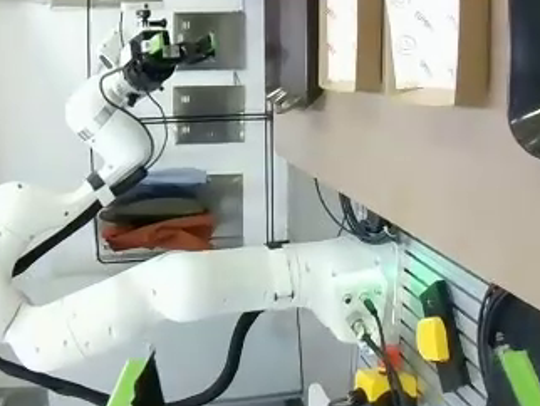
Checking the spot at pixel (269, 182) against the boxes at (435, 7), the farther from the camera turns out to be the spot at pixel (269, 182).
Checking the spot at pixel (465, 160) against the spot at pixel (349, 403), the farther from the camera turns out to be the spot at pixel (349, 403).
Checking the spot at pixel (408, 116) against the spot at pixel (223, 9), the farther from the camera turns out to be the spot at pixel (223, 9).
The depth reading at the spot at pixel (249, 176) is 14ft.
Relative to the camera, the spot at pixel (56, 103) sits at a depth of 13ft.
